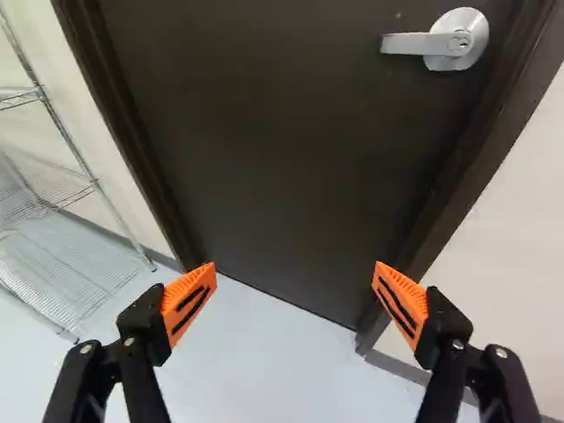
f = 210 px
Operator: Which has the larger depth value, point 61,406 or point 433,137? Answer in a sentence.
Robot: Of point 61,406 and point 433,137, the one farther from the camera is point 433,137.
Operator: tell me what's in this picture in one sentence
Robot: a gripper with two orange-tipped fingers faces a closed dark door with a silver lever handle, with a wire shelf on the left and a pale floor below.
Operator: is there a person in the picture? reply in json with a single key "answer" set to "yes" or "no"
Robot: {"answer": "no"}
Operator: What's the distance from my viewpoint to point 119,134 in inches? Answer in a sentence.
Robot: The camera depth at point 119,134 is 23.6 inches.
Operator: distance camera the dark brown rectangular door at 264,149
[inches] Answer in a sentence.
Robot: The picture puts the dark brown rectangular door at 264,149 at a depth of 22.0 inches.
